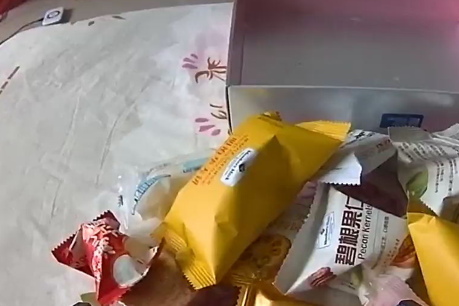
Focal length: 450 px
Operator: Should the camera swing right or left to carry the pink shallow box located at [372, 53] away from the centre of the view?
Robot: left
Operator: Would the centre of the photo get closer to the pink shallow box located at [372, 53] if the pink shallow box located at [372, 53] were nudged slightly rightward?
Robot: no
